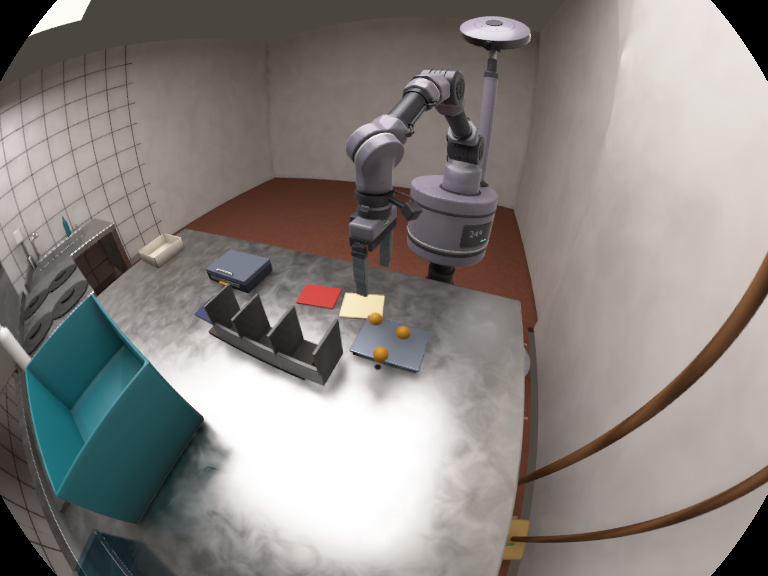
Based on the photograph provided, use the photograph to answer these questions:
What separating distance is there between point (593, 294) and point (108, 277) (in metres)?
4.771

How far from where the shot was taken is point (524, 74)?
2.490 meters

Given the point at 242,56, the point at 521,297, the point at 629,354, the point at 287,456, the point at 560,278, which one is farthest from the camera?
the point at 242,56

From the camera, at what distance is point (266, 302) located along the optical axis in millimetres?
746

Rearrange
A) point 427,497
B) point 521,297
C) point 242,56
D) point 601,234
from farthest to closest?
point 242,56
point 521,297
point 601,234
point 427,497

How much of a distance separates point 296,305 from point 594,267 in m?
1.383

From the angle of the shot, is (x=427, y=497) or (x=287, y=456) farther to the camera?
(x=287, y=456)

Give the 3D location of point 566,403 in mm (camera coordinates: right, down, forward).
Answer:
(906, 574, 996)

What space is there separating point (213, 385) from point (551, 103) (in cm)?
347.8

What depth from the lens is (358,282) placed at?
0.500 meters

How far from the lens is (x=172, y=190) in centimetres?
280.9

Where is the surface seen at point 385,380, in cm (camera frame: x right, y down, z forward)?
(0.3, 20.7, 56.2)

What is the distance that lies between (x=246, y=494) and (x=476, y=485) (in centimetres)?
43.0

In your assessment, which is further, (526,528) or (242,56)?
(242,56)

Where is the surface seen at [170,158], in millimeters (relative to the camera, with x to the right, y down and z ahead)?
(-3083, -1870, 2576)

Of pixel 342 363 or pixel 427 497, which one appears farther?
pixel 342 363

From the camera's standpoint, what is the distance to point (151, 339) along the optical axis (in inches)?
23.12

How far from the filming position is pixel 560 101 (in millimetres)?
1672

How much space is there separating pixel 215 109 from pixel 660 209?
5.161m

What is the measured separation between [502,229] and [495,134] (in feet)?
5.042

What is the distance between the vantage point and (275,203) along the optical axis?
3718mm

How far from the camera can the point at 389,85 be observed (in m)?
3.261

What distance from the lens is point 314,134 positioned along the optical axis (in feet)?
13.616
